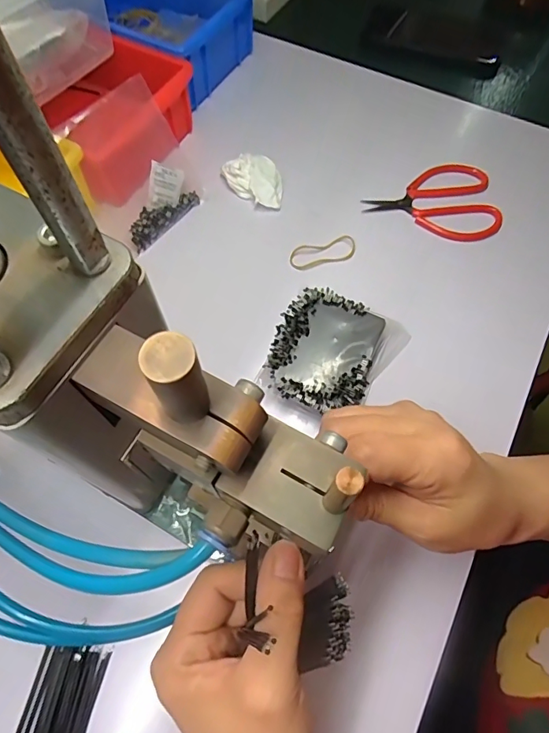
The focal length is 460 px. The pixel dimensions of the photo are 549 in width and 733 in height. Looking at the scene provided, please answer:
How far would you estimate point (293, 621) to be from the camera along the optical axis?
0.187m

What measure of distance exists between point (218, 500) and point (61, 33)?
384 millimetres

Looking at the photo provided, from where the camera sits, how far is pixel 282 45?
0.515 m

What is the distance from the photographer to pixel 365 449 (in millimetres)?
205

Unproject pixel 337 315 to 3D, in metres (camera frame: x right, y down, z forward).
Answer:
(0.046, -0.037, 0.338)

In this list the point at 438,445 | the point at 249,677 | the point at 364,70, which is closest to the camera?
the point at 249,677

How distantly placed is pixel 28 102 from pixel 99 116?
0.936ft

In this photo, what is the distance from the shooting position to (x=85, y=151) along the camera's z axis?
1.146ft

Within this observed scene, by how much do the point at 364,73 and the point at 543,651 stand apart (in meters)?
0.553

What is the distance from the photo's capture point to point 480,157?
50.0 cm

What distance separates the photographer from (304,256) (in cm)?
38.3

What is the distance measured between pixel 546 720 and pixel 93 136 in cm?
47.9

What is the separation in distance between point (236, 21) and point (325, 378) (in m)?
0.377

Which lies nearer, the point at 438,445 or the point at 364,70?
the point at 438,445

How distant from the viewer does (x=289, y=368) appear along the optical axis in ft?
1.046

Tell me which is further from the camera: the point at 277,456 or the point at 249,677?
the point at 249,677

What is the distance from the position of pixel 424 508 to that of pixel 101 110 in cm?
34.4

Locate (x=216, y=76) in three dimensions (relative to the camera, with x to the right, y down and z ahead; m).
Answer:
(-0.058, -0.288, 0.461)

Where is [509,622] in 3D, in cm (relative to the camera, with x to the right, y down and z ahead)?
(18.9, 20.5, 37.0)

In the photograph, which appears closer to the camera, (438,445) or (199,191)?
(438,445)

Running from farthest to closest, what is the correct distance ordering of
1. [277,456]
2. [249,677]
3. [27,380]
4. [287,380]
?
[287,380]
[249,677]
[277,456]
[27,380]

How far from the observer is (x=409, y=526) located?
0.730 feet

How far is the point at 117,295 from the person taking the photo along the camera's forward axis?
0.142m
